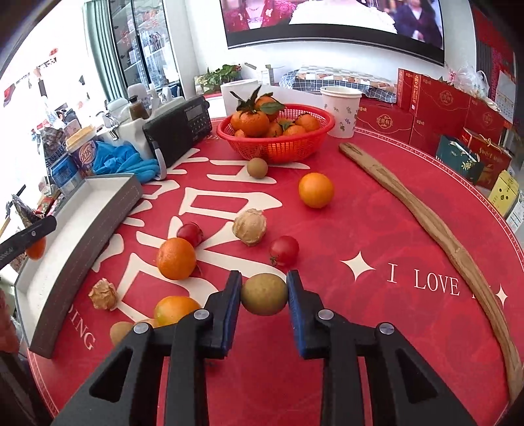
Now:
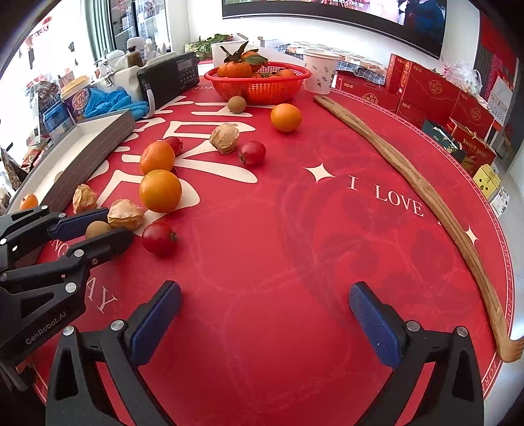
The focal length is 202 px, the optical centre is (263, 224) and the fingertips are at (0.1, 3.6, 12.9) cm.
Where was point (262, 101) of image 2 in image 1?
[285, 160]
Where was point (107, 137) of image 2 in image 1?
[116, 206]
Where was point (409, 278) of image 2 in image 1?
[442, 374]
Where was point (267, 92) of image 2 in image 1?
[290, 150]
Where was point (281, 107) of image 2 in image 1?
[310, 179]
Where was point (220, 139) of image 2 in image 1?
[245, 233]
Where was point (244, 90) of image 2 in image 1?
[264, 150]
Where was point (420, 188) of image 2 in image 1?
[458, 261]
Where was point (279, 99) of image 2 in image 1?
[303, 155]
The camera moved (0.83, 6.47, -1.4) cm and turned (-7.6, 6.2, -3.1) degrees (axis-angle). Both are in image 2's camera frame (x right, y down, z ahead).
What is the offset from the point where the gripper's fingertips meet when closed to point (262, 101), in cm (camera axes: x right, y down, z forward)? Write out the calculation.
Match in image 1: (285, 160)
Lens distortion: too large to triangulate
Depth ≈ 25.5 cm
Right of the camera ≈ -0.2 cm
Down from the camera ≈ -17.9 cm
Offset = (right, down, depth) - fingertips = (-0.2, -17.9, 25.5) - (0.1, 3.6, 12.9) = (-0.3, -21.5, 12.6) cm
Is that point where the fingertips would close? no
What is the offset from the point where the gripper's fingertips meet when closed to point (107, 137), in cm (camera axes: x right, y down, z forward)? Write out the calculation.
Match in image 1: (116, 206)
Lens distortion: too large to triangulate
Depth ≈ 19.1 cm
Right of the camera ≈ -20.9 cm
Down from the camera ≈ -11.6 cm
Offset = (right, down, depth) - fingertips = (-20.9, -11.6, 19.1) - (0.1, 3.6, 12.9) = (-21.0, -15.2, 6.2) cm
Is that point where the fingertips would close? no
